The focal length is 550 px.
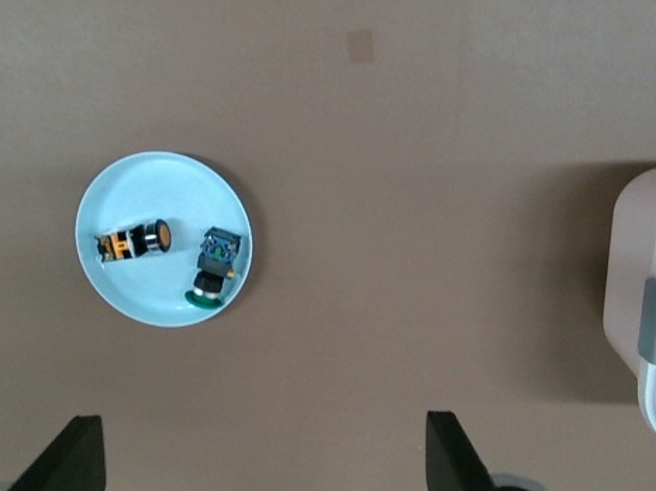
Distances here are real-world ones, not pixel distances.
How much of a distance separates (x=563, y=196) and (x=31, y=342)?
1.956ft

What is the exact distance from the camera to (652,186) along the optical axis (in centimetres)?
46.4

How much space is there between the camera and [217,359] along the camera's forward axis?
60.6 centimetres

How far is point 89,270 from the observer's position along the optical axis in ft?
1.865

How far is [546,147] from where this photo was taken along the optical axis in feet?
1.739

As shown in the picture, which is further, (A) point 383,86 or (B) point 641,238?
(A) point 383,86

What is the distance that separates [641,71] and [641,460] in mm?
412

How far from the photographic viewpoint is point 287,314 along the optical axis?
0.588 metres

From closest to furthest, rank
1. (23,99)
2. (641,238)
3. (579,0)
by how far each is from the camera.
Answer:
(641,238), (579,0), (23,99)

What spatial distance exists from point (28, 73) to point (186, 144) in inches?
6.97

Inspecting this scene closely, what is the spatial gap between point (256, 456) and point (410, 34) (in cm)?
48.7

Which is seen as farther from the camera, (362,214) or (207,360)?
(207,360)

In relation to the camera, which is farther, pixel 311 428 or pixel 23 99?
pixel 311 428

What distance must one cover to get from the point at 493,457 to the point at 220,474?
1.022ft

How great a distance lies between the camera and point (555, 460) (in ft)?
2.032

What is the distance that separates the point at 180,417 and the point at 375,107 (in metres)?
0.407

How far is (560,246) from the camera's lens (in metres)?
0.556

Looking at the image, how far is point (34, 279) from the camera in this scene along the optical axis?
23.29 inches

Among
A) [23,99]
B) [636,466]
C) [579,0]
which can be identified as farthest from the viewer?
[636,466]

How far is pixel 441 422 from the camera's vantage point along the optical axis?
144 mm

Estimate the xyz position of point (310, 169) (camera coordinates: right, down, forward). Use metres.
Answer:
(-0.018, -0.077, 0.546)

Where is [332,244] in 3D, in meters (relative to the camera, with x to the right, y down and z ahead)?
(0.005, -0.002, 0.565)

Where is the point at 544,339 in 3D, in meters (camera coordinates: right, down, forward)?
(0.224, 0.098, 0.582)
